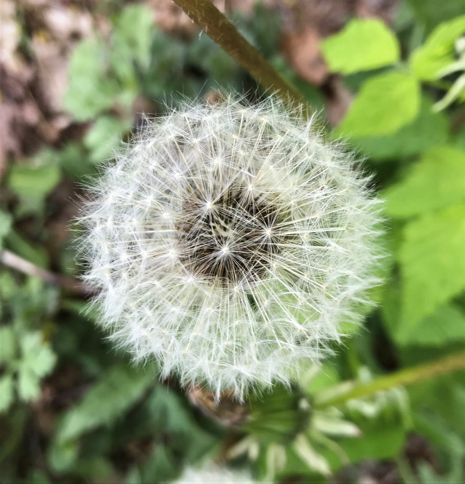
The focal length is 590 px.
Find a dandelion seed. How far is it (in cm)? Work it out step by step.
Position in the image: (230, 243)
Edges: (87, 281), (378, 202)
Apparent size = sqrt((378 - 87)^2 + (281 - 202)^2) = 302 px
True size: about 4.9 cm
Depth = focal length * true size / apparent size = 590 * 4.9 / 302 = 9.6 cm
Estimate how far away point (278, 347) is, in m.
0.092
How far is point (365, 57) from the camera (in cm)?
11.1
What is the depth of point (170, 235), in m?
0.098
